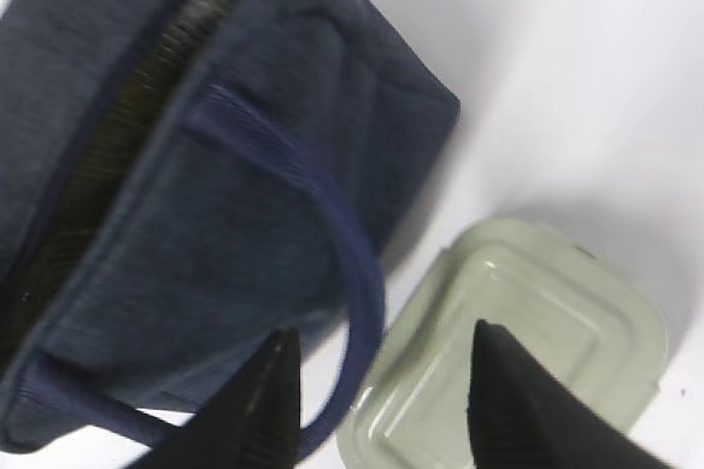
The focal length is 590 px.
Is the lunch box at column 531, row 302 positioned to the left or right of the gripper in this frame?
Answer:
Right, that's it.
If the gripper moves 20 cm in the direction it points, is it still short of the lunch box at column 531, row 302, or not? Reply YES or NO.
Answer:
NO
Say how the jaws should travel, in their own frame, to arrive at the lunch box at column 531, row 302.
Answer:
It's 6.9 cm to the right, 6.2 cm down and 13.1 cm forward in the gripper's frame.
